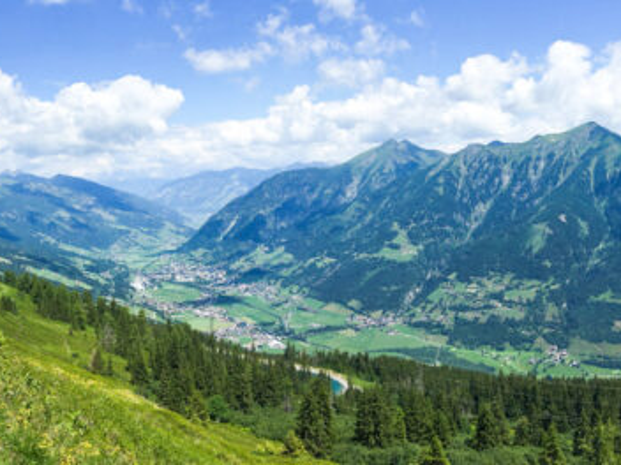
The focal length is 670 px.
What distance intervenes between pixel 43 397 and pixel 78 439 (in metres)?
5.20

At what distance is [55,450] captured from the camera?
26.7m

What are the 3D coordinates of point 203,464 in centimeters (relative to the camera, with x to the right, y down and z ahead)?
(-448, 1177, 3697)

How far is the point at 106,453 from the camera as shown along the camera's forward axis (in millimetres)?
29536

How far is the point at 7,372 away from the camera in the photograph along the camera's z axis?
123 ft

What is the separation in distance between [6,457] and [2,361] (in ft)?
57.2

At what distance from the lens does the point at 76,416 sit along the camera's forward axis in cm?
3176

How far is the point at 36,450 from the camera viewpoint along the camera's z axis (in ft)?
86.2

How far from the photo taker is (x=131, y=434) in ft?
116

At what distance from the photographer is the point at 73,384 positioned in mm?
41652

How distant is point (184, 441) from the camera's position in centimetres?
4260

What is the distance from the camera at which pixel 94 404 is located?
122ft

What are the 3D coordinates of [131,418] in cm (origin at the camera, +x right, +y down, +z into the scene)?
(-809, 958, 3865)

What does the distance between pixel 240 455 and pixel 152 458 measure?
20.5m

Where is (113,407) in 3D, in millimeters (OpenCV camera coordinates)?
(-8997, 9078, 39105)
